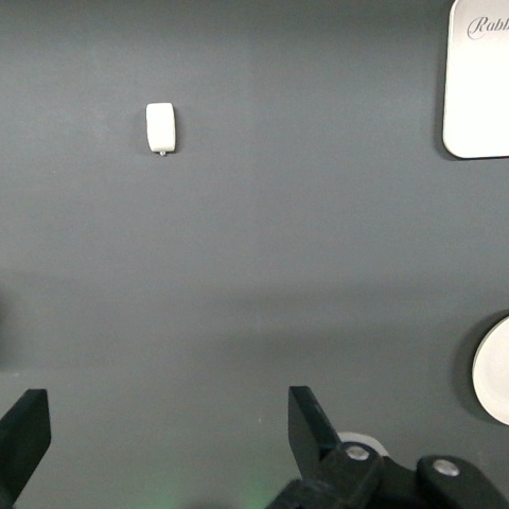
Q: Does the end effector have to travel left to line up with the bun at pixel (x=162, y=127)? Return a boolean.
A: true
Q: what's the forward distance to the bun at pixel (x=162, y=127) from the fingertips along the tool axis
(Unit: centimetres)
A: 39.6 cm
